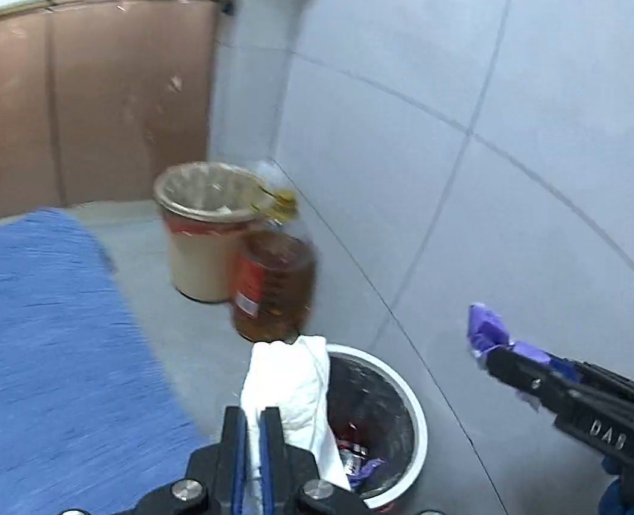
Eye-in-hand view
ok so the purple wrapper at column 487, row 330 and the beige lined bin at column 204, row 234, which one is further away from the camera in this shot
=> The beige lined bin.
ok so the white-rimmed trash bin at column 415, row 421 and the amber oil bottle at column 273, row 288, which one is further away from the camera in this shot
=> The amber oil bottle.
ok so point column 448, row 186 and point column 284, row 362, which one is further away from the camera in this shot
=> Point column 448, row 186.
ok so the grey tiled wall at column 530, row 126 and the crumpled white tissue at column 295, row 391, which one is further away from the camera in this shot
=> The grey tiled wall.
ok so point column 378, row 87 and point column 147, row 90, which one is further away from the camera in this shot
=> Point column 147, row 90.
